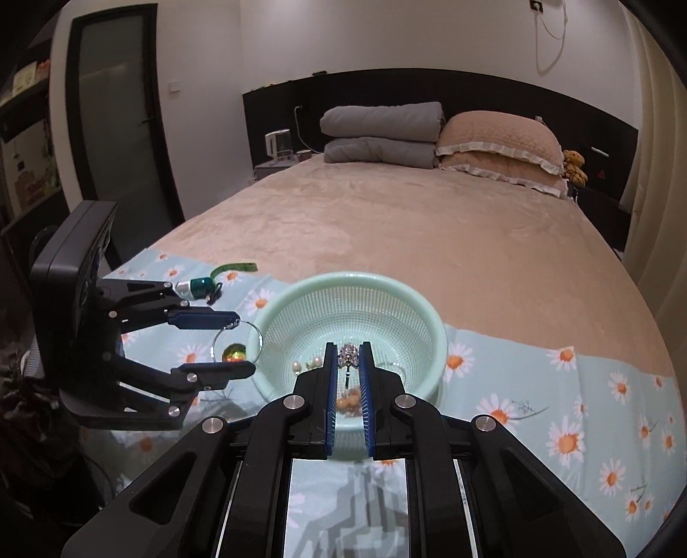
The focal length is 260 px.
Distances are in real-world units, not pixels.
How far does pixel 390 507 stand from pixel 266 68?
250.0 cm

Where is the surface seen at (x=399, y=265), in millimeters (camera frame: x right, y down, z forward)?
(106, -37, 485)

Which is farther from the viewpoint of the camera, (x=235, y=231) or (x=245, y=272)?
(x=235, y=231)

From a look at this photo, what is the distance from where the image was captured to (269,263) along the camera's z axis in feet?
1.700

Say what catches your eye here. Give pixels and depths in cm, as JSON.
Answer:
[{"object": "crystal earring", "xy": [349, 355], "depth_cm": 12.5}, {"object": "basket", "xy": [430, 326], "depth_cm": 27.9}]

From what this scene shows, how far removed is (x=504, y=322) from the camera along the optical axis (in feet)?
1.144

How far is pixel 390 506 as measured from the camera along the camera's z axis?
183 mm

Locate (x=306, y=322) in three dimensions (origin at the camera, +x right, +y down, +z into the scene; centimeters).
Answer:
(-4.8, 5.0, 35.6)

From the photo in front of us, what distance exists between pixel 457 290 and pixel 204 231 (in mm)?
697

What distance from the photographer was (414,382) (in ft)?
0.921

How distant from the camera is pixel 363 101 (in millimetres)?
1420

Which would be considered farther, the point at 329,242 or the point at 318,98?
the point at 318,98

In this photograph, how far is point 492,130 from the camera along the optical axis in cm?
94.1

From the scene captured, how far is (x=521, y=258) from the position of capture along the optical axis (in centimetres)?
48.6

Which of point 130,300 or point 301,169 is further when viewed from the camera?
point 301,169

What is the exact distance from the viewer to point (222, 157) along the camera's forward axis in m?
1.842

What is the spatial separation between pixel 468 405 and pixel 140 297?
1.131 ft

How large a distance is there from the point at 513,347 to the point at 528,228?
47.3 centimetres
